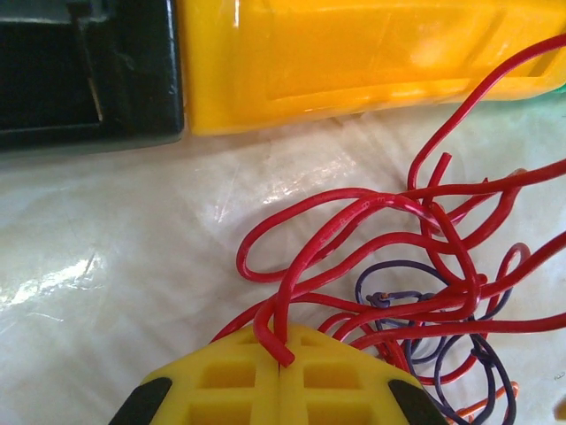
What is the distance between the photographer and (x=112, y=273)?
0.095 metres

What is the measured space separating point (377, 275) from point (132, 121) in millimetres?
93

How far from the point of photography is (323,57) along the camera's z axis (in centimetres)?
7.3

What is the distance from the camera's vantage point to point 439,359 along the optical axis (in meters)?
0.125

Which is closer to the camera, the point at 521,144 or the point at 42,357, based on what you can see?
the point at 42,357

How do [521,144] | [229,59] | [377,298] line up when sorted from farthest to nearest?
[521,144] → [377,298] → [229,59]

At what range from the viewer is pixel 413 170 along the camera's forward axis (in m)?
0.125

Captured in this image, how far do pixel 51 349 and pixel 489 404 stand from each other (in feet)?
0.486

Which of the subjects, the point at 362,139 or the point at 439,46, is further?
the point at 362,139

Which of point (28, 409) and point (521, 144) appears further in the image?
point (521, 144)

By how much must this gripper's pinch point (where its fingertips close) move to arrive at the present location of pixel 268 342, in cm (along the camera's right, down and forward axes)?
(-0.3, -0.9, -2.4)

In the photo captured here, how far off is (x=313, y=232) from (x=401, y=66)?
5.5 centimetres

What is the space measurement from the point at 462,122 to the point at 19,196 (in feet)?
0.499

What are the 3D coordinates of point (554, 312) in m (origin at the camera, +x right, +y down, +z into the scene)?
(0.124, 0.043, 0.153)

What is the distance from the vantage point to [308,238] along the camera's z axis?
0.114m

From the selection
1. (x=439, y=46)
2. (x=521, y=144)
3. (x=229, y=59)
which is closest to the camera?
(x=229, y=59)

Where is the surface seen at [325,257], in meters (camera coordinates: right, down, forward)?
(0.016, 0.013, 0.112)

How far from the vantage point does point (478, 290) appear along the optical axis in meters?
0.089

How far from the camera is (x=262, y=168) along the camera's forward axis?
0.360ft

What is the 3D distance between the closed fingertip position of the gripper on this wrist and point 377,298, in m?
0.043

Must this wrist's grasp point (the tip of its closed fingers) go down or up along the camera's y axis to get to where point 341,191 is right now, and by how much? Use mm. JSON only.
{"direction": "up", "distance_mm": 42}

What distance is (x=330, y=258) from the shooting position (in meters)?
0.115

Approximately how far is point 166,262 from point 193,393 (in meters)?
0.046

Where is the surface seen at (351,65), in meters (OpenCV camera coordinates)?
(0.017, -0.033, 0.077)

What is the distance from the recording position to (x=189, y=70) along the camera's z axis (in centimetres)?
6.2

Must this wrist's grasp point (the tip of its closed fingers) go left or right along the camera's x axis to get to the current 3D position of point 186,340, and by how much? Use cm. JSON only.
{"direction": "left", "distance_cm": 2.7}

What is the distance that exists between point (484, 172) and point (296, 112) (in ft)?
0.333
